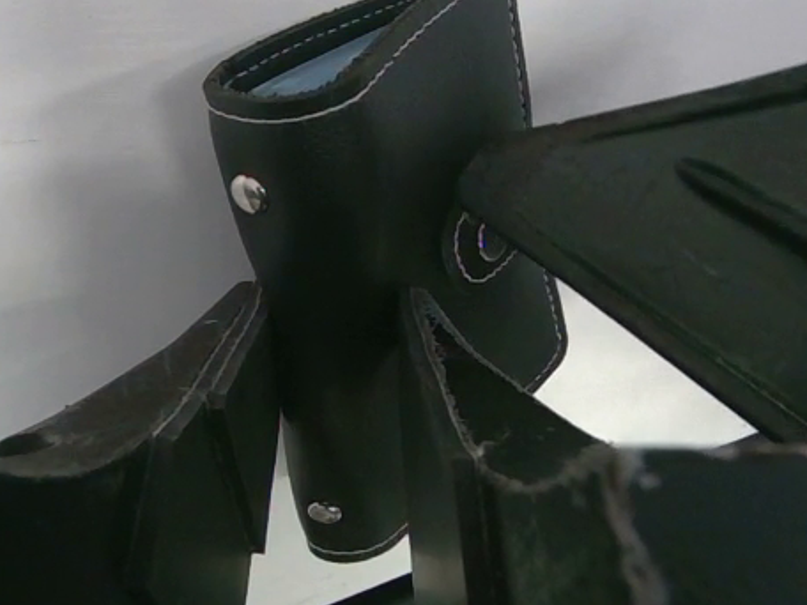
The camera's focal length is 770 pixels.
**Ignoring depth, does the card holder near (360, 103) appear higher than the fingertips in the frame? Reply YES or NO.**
YES

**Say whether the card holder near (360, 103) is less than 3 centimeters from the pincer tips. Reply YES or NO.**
NO

